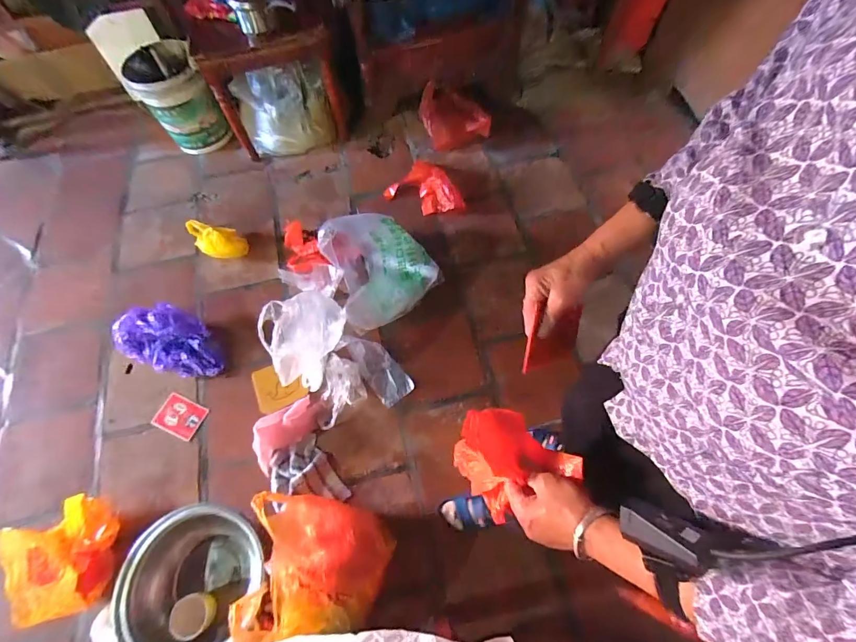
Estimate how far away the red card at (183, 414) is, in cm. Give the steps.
Opposite edges: (160, 407), (200, 427)
Actual size ≈ 14.1 cm
Size in the image = √((200 - 160)² + (427 - 407)²) = 45 px
Focal length ≈ 390 px
Depth = focal length × actual size / size in the image = 390 × 14.1 / 45 = 122.2 cm
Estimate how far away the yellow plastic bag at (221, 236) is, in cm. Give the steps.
Opposite edges: (187, 231), (249, 246)
Actual size ≈ 22.8 cm
Size in the image = √((249 - 187)² + (246 - 231)²) = 64 px
Depth = focal length × actual size / size in the image = 390 × 22.8 / 64 = 138.9 cm
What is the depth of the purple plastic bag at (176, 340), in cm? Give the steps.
Opposite edges: (115, 321), (227, 368)
Actual size ≈ 39.4 cm
Size in the image = √((227 - 115)² + (368 - 321)²) = 121 px
Depth = focal length × actual size / size in the image = 390 × 39.4 / 121 = 127.0 cm
